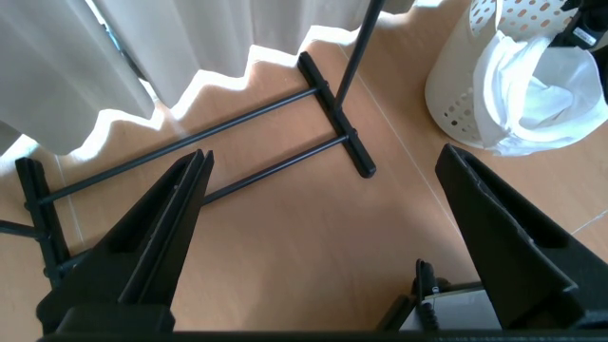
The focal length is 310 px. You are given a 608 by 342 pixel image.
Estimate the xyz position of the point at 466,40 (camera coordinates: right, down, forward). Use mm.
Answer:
(356, -280, 662)

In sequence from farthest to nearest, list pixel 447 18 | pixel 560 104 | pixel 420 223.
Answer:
pixel 447 18, pixel 420 223, pixel 560 104

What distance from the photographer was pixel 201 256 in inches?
28.89

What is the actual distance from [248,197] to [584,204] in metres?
0.93

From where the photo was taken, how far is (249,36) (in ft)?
2.68

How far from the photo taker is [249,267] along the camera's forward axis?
73.6 centimetres

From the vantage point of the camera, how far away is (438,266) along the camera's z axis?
773 mm

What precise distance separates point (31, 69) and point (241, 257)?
56.0 cm

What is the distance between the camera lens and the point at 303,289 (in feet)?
2.40

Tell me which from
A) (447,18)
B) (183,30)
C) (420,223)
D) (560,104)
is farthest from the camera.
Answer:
(447,18)

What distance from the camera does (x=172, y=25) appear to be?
649mm

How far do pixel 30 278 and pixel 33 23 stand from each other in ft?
1.76

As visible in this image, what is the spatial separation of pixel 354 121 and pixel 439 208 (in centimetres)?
32.7

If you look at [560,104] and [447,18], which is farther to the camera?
[447,18]

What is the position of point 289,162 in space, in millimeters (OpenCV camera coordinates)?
(-30, -21, 810)

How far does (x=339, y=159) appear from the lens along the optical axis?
840mm

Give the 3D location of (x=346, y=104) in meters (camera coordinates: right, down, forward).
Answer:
(0.130, -0.192, 0.896)

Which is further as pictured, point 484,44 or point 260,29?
point 260,29

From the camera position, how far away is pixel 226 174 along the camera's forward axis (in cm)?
80.0

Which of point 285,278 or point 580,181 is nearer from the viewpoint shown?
point 285,278

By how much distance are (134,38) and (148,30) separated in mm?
38

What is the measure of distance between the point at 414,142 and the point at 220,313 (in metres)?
0.67

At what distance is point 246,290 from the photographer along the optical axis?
719 millimetres
